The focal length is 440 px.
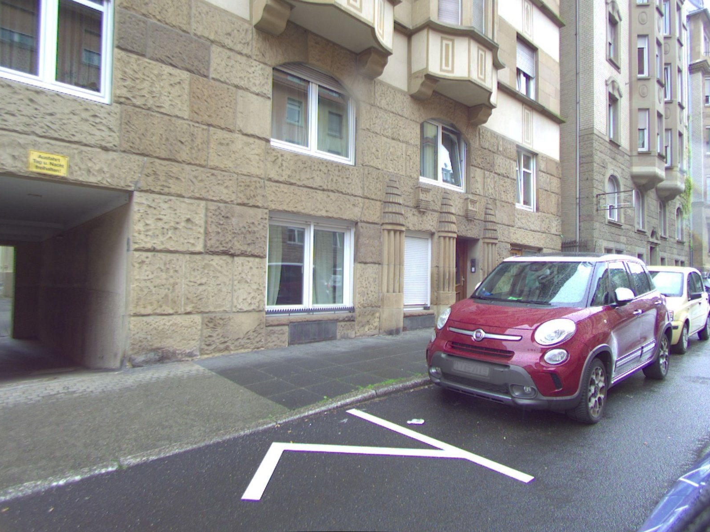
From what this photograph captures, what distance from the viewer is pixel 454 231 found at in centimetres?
1035

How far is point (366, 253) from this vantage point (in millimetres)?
8601

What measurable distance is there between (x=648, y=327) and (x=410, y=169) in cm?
547

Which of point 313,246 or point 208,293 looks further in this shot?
point 313,246

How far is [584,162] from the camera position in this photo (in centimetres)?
1720

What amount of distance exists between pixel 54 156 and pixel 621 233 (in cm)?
1983

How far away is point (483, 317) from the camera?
458 centimetres

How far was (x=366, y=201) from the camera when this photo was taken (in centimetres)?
863

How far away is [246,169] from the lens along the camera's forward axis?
22.6ft

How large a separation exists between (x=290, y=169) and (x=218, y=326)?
109 inches

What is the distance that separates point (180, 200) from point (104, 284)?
202 cm

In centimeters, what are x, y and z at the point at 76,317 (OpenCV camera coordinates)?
(-535, 96, 829)

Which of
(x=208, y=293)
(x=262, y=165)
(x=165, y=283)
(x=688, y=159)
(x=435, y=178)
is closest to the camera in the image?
(x=165, y=283)

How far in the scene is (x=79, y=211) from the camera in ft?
26.4

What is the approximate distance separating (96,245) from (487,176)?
921cm

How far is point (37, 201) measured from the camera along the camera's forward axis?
7.00 m

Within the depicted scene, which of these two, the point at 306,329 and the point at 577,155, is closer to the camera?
the point at 306,329

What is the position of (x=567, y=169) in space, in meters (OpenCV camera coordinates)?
(8.36, -3.69, 17.66)

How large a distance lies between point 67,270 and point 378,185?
6799mm

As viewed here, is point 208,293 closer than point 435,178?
Yes

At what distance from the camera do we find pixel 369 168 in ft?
28.5

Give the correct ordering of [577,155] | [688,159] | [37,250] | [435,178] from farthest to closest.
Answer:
[688,159], [577,155], [37,250], [435,178]

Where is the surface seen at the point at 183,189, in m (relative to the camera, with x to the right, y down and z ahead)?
(-2.44, -1.06, 6.18)
